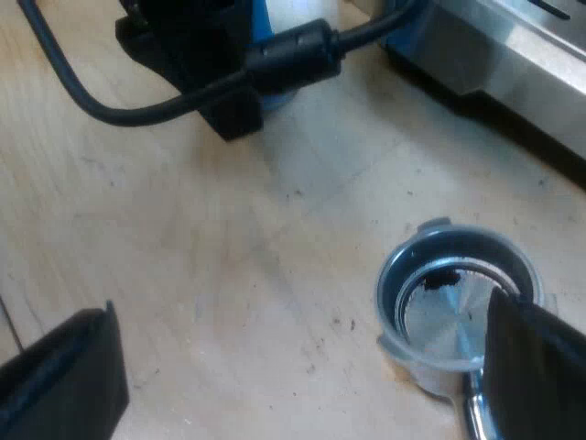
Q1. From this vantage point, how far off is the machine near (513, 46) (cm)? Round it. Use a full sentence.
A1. The distance between the lens and the machine near (513, 46) is 25 centimeters.

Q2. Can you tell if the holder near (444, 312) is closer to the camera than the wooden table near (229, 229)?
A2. Yes.

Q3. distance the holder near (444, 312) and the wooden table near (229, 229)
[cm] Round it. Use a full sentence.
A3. Between the holder near (444, 312) and the wooden table near (229, 229), the distance is 11 centimeters.

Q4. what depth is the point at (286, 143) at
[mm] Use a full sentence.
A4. Looking through the camera, the point at (286, 143) is about 307 millimeters away.

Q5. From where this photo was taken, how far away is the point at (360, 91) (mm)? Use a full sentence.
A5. The point at (360, 91) appears at a camera distance of 322 millimeters.

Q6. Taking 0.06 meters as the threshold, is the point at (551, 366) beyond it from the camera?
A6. Yes.

